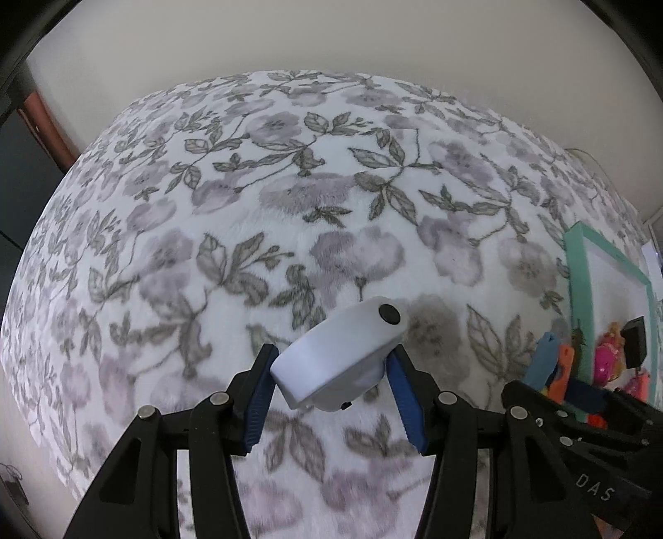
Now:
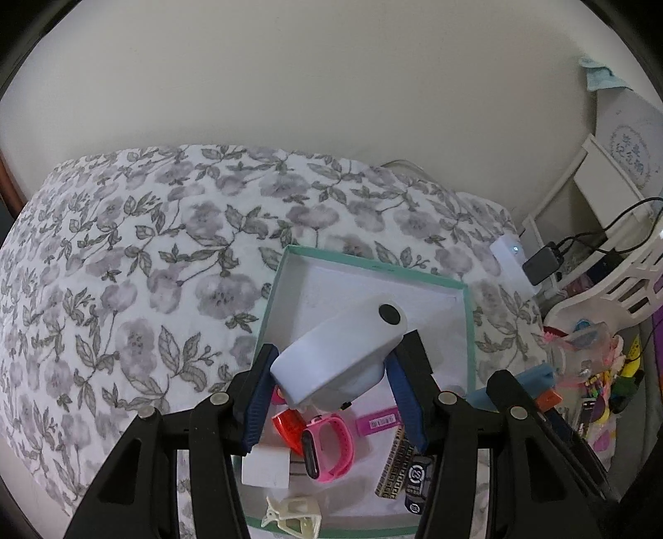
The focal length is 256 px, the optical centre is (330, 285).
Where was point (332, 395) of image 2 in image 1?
on the gripper
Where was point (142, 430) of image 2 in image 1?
on the gripper
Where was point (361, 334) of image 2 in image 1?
moved
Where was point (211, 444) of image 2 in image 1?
on the gripper
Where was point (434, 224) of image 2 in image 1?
[616, 220]
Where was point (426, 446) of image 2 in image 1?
on the gripper
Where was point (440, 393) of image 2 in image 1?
on the gripper
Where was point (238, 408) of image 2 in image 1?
on the gripper
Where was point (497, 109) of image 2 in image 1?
out of view
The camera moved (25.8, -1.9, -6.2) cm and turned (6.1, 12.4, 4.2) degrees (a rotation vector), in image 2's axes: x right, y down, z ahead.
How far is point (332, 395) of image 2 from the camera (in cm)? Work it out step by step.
Same point in image 1: it moves with the camera, so can't triangulate
Depth by eye ≈ 10.8 cm
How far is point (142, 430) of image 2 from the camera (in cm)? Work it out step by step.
Same point in image 1: it moves with the camera, so can't triangulate
Depth by eye ≈ 5.4 cm
